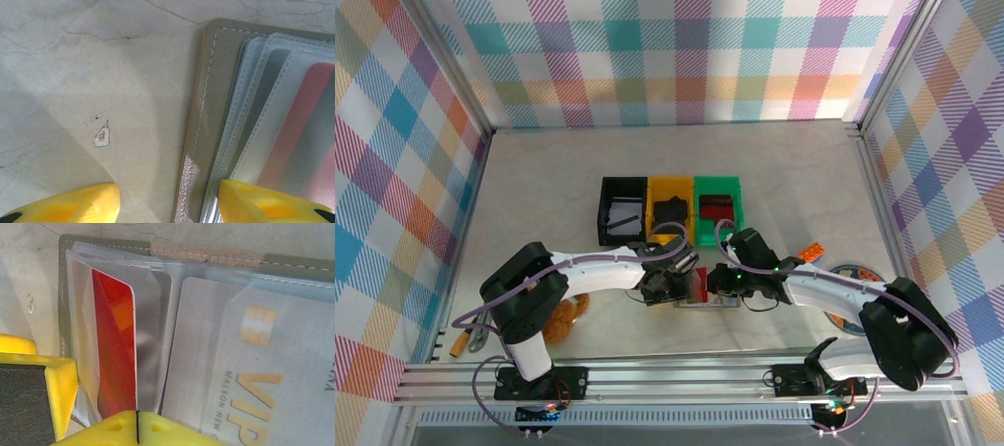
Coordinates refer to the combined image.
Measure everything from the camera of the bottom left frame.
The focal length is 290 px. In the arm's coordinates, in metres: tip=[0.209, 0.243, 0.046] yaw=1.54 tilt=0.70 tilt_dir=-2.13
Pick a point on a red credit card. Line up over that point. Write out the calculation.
Red credit card: at (116, 340)
Spot straight below the gripper: (176, 400)
Offset right in the picture ≈ -0.018 m
Offset up in the picture ≈ 0.025 m
Picture right, in the arm's axes = (cos(yaw), sin(yaw)) = (cos(1.54), sin(1.54)) = (0.031, 1.000)
Picture up, in the arm's axes = (-sin(yaw), cos(yaw)) = (-1.000, 0.031)
Move = offset right * picture right + offset up * picture up = -0.018 * (0.031, 1.000) + 0.025 * (-1.000, 0.031) = (-0.026, -0.017) m
Target = tip + move = (0.209, 0.243) + (-0.026, -0.017) = (0.183, 0.226) m
Length of the move = sqrt((-0.026)^2 + (-0.017)^2) = 0.031 m
Lined up already (within 0.02 m)? 0.031 >= 0.02, so no
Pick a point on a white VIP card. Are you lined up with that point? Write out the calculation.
White VIP card: at (268, 377)
Spot straight below the gripper: (176, 400)
Offset right in the picture ≈ 0.033 m
Offset up in the picture ≈ 0.014 m
Picture right, in the arm's axes = (cos(yaw), sin(yaw)) = (cos(1.54), sin(1.54)) = (0.031, 1.000)
Picture up, in the arm's axes = (-sin(yaw), cos(yaw)) = (-1.000, 0.031)
Move = offset right * picture right + offset up * picture up = 0.033 * (0.031, 1.000) + 0.014 * (-1.000, 0.031) = (-0.013, 0.033) m
Target = tip + move = (0.209, 0.243) + (-0.013, 0.033) = (0.196, 0.276) m
Length of the move = sqrt((-0.013)^2 + 0.033^2) = 0.035 m
Lined up (within 0.02 m)? 0.035 >= 0.02, so no
